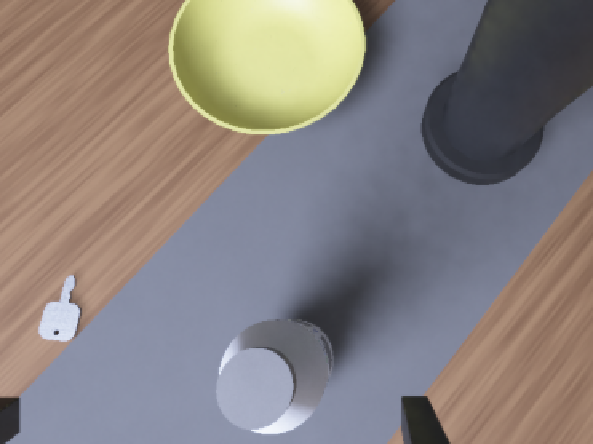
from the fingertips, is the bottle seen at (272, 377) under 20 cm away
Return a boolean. True
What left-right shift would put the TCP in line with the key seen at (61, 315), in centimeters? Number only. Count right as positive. -16.5
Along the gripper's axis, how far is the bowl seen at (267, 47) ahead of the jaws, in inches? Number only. 11.1
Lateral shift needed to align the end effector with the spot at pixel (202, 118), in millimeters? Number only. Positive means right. -79
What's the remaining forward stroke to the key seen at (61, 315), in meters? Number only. 0.226
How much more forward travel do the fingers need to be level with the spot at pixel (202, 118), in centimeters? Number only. 27.0
